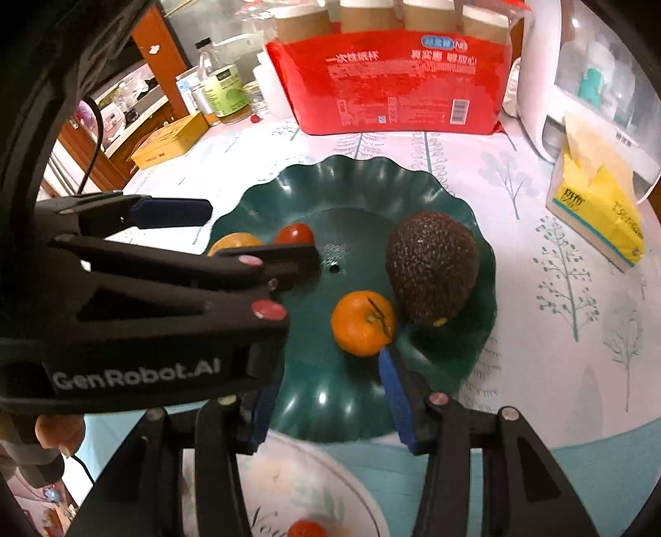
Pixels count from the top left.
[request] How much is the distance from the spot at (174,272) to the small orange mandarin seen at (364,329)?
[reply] 10.8 cm.
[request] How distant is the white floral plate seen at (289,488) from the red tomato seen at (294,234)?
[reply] 18.8 cm.
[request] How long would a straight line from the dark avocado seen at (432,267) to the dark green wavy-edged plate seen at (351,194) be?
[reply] 12.6 cm.
